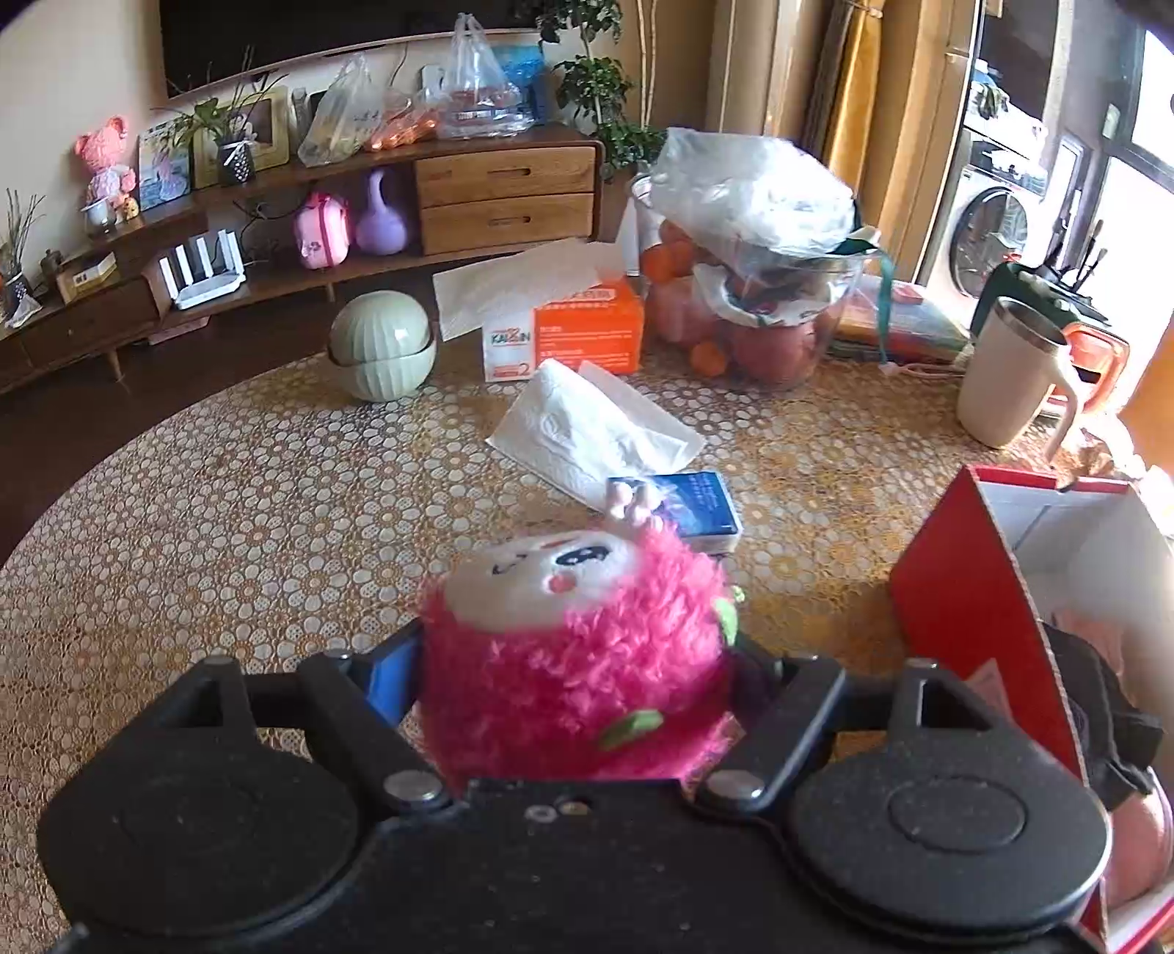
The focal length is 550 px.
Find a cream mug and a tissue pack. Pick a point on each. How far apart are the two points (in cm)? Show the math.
Cream mug: pixel (1021, 352), depth ≈ 35.2 cm
Tissue pack: pixel (596, 326), depth ≈ 41.5 cm
Difference in the image plane ≈ 37.8 cm
Depth difference = 41.5 - 35.2 = 6.3 cm
Straight-line distance = √(difference in the image plane² + depth difference²) = √(37.8² + 6.3²) = 38.3 cm
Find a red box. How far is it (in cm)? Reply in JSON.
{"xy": [963, 558], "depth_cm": 23.4}
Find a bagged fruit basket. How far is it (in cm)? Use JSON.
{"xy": [752, 253], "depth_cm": 36.0}
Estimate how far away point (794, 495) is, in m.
0.37
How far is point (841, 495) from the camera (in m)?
0.37
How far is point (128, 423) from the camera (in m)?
1.15
